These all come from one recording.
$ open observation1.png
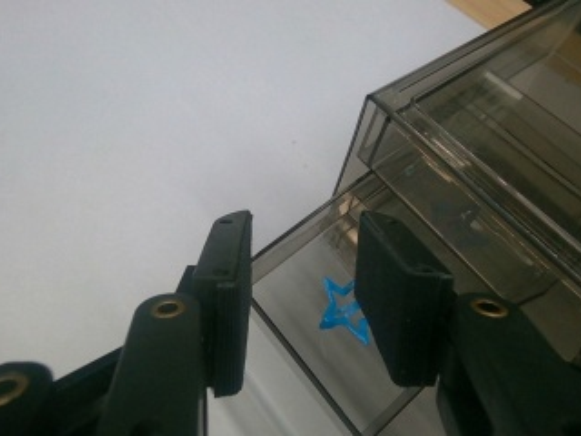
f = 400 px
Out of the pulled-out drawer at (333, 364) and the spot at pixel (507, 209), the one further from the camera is the pulled-out drawer at (333, 364).
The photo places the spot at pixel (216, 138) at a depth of 0.253 m.
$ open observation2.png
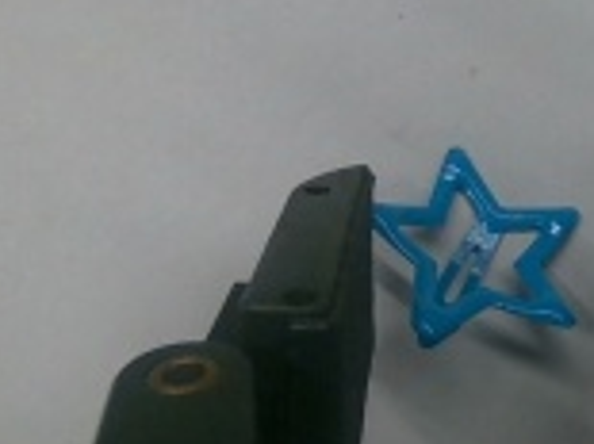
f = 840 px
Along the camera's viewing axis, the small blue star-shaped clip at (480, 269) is 0.113 m out.
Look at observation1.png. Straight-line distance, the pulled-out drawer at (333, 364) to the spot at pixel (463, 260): 0.084 m.
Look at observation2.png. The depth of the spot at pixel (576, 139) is 0.117 m.
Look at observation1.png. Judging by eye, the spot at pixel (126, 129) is 0.250 m from the camera.
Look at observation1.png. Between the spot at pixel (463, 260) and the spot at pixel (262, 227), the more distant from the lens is the spot at pixel (262, 227).
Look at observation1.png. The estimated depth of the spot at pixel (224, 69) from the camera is 0.285 m.
